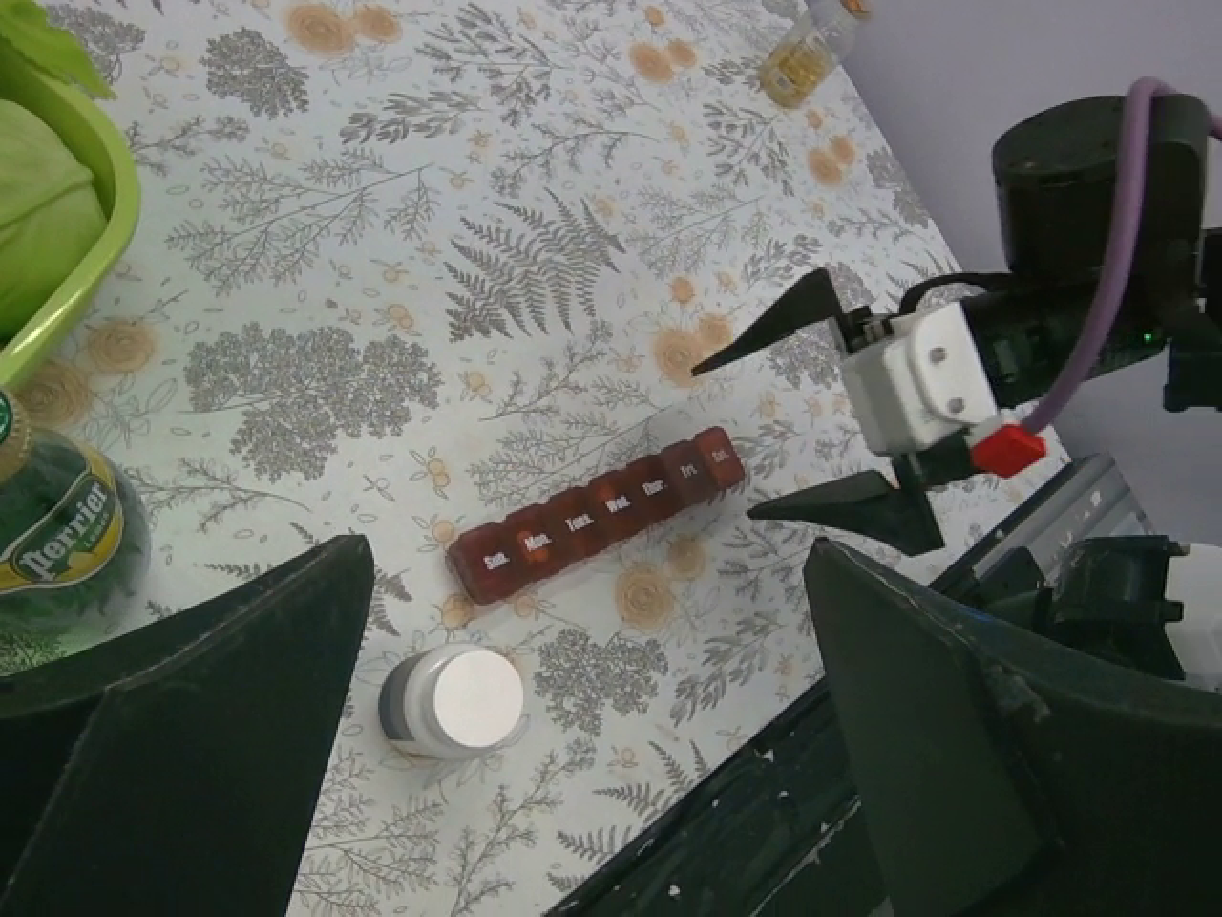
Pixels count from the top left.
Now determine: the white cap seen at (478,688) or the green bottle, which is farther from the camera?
The white cap
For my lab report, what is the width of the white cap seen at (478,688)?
3.8 cm
